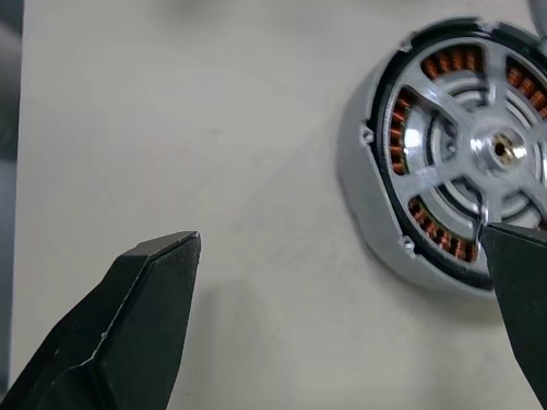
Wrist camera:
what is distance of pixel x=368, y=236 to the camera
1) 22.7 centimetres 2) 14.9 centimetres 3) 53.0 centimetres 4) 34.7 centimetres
2

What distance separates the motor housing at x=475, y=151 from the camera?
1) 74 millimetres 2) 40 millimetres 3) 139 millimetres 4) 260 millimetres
3

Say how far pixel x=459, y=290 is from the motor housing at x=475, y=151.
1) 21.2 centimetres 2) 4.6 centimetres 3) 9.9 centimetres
2

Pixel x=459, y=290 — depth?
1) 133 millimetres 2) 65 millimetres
1

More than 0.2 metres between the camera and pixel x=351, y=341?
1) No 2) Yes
1

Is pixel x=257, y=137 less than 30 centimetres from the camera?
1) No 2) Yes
2

